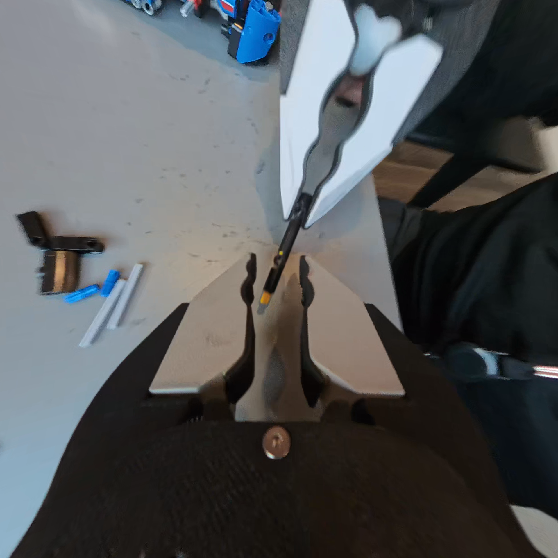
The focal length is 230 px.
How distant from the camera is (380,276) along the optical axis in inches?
7.53

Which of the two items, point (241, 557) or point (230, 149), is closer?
point (241, 557)

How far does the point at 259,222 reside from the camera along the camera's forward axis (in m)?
0.17

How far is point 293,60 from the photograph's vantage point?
115 mm

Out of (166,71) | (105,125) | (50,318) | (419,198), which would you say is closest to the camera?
(50,318)

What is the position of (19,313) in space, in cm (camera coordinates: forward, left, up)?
(12.4, 13.7, -1.8)

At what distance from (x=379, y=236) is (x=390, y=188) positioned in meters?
1.18

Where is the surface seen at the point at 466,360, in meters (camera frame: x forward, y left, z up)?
(0.197, -0.158, -0.068)

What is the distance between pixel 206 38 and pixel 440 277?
305 millimetres

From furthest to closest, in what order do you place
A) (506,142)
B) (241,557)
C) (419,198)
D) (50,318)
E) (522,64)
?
(419,198) → (506,142) → (522,64) → (50,318) → (241,557)

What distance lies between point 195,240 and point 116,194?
0.06m

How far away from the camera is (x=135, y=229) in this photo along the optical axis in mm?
149

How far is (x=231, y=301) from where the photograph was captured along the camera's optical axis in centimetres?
9.5

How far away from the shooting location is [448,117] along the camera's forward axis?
29.4 cm

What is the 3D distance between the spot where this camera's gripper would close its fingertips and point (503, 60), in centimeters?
28.6

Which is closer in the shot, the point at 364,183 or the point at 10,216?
the point at 10,216

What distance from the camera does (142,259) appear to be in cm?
14.6

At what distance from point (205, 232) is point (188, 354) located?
107 mm

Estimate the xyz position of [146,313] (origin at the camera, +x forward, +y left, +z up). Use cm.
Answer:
(14.0, 7.9, -2.0)

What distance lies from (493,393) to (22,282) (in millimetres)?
339

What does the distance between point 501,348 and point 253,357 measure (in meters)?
0.22

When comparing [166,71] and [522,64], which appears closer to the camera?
[166,71]

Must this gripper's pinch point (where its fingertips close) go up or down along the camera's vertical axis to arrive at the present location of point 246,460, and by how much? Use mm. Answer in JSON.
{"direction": "down", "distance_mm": 51}

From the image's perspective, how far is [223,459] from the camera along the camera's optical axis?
0.05 m

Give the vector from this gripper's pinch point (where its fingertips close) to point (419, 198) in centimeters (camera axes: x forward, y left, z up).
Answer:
(32.5, -28.6, 14.9)

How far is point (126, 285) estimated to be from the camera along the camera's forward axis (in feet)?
0.45

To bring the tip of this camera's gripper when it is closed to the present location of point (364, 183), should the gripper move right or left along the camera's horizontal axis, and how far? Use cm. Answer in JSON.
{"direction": "right", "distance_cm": 7.8}
